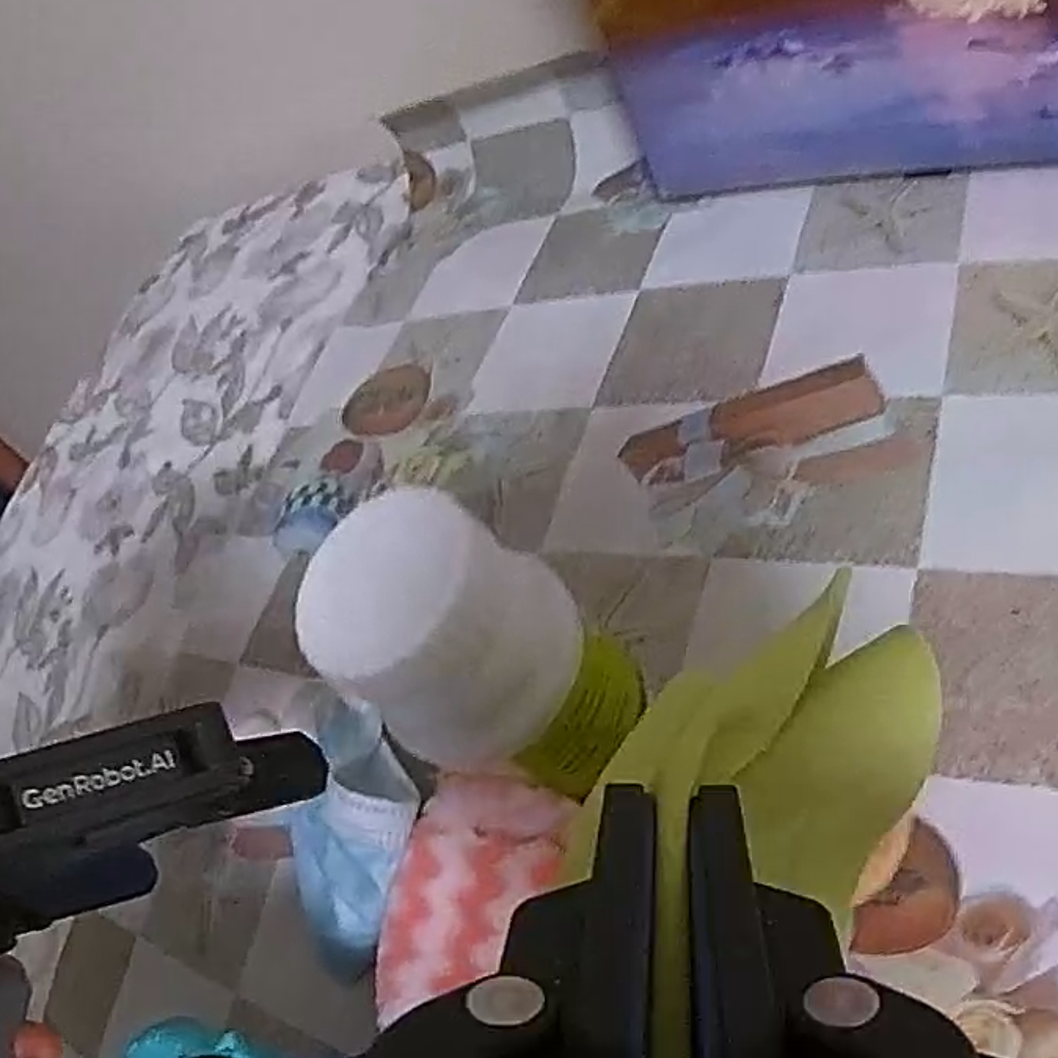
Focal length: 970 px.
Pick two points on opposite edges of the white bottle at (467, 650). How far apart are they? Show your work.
True size ≈ 5.5 cm
Edge pixels: (400, 744), (534, 558)
Apparent size = √((534 - 400)² + (744 - 558)²) = 229 px
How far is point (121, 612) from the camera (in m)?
0.44
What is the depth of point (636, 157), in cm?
43.8
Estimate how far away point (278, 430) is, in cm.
45.0
